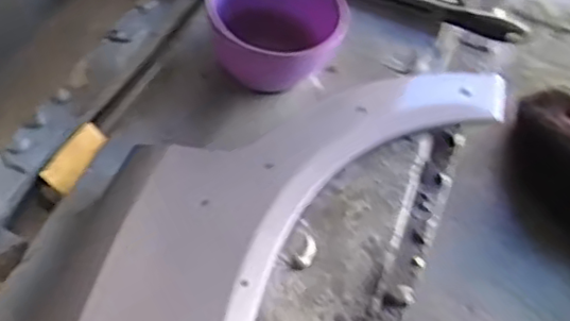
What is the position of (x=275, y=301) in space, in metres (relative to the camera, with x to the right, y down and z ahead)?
(-0.012, 0.132, 0.657)

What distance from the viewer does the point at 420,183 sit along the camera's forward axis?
810 millimetres

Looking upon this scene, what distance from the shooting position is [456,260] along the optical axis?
5.840 ft

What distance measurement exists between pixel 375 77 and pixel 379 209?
181 millimetres

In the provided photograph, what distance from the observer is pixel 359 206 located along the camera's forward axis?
29.12 inches

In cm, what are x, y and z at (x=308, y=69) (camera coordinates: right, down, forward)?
(2.4, -10.1, 75.6)

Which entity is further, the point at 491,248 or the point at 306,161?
the point at 491,248

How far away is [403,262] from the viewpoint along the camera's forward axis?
2.431 ft

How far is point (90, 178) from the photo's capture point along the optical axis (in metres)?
0.705

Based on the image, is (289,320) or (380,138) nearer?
(289,320)

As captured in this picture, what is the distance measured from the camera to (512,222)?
1905 mm

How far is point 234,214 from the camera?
2.210 ft

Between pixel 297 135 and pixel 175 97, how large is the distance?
6.27 inches

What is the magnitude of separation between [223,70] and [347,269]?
0.902 feet

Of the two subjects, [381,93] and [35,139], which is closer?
[35,139]

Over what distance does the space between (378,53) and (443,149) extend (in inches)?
5.53

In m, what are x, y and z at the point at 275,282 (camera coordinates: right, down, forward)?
(-0.012, 0.116, 0.667)

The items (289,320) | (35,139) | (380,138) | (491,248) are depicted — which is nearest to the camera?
(289,320)

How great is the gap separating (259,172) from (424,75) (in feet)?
0.849

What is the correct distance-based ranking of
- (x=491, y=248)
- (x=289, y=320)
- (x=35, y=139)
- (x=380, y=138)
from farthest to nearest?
(x=491, y=248), (x=380, y=138), (x=35, y=139), (x=289, y=320)

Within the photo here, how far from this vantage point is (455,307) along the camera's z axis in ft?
5.656

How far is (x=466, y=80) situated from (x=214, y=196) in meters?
0.366

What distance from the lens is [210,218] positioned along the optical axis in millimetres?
657
